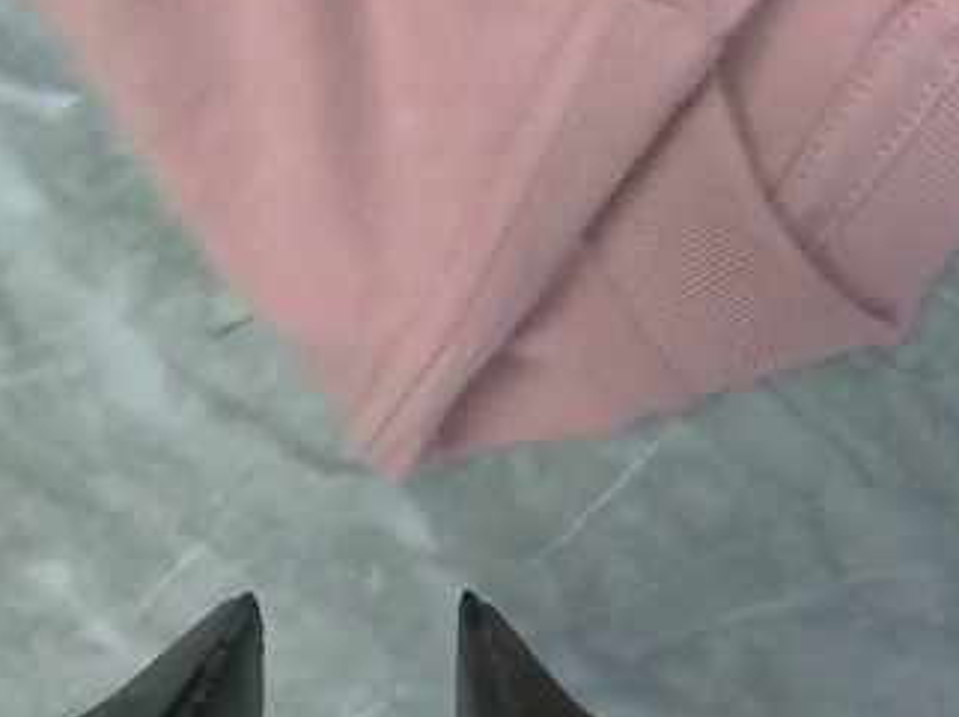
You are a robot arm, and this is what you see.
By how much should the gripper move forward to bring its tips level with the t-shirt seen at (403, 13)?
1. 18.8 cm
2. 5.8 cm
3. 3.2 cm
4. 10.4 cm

2.

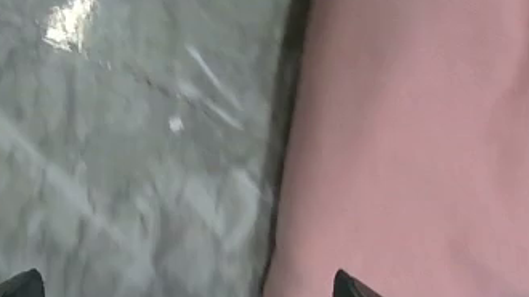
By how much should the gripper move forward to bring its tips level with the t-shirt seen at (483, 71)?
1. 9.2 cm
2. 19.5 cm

1.

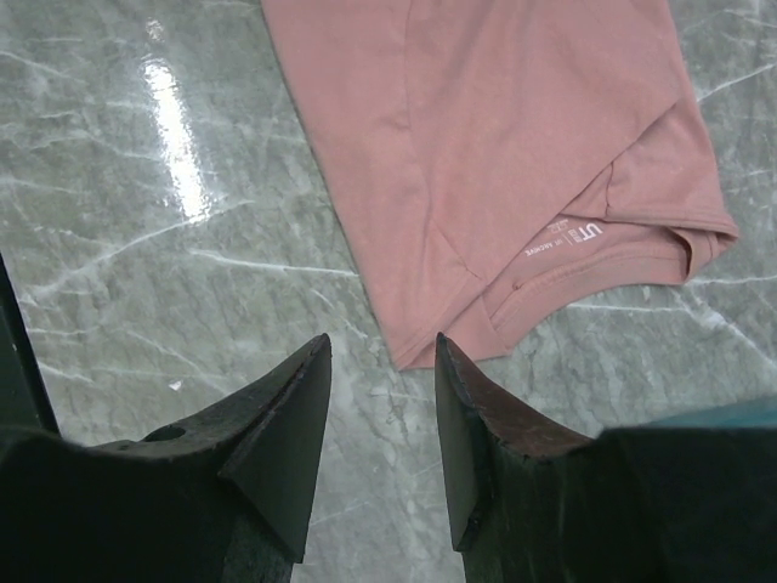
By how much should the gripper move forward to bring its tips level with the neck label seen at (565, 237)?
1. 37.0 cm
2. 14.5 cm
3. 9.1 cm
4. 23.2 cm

2.

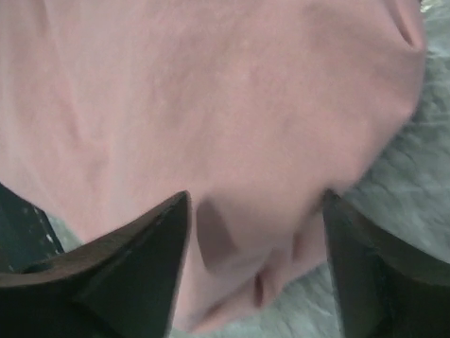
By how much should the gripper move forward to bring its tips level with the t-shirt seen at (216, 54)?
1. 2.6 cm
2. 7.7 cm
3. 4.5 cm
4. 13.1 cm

3.

